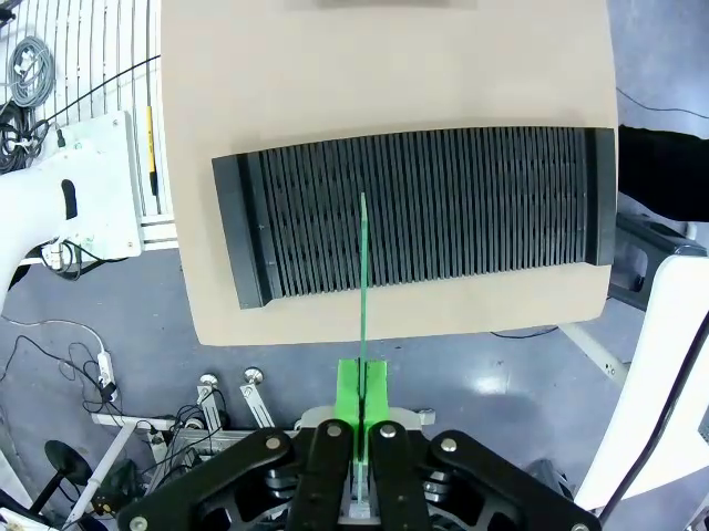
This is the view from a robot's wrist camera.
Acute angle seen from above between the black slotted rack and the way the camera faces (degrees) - 88 deg
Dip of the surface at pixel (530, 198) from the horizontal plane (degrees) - 0 deg
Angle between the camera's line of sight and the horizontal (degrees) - 73 deg
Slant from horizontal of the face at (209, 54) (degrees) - 0 deg
